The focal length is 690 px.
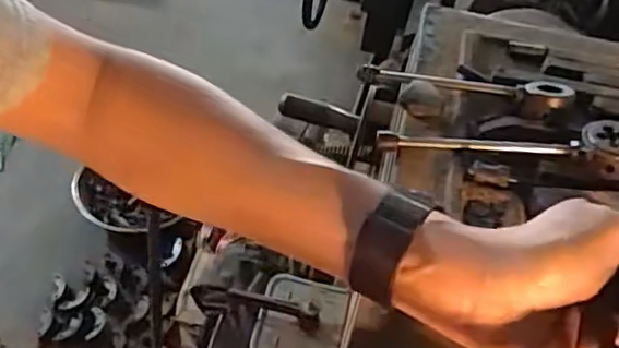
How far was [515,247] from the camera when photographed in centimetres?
30.3

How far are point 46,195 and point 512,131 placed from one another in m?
1.492

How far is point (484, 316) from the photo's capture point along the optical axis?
310 millimetres

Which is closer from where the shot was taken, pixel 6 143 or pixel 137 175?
pixel 137 175

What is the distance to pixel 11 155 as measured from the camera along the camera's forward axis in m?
1.948

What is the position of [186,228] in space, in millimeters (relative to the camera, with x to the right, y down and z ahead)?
(-321, 142, 1781)

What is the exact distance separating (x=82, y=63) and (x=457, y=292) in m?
0.220

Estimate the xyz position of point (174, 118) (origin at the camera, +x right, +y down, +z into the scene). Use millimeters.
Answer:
(-71, -29, 358)

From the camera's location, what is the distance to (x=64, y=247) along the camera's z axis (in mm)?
1676

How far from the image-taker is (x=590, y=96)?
596 mm

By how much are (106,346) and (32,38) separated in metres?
1.346

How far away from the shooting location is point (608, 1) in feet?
8.614

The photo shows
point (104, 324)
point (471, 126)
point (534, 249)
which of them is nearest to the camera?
point (534, 249)

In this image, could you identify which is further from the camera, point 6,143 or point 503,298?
point 6,143

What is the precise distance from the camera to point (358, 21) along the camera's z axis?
2.895 meters

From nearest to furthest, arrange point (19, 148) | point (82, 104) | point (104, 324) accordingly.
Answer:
point (82, 104) < point (104, 324) < point (19, 148)

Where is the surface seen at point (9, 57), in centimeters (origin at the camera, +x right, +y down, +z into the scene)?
(-13.8, -5.3, 30.8)

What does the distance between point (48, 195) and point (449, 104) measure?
4.734 feet

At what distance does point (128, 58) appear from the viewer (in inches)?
14.80

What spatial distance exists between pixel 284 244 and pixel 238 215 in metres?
0.028

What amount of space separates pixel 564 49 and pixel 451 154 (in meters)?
0.209

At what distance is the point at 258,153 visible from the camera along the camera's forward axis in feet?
1.145

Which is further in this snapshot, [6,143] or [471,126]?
[6,143]
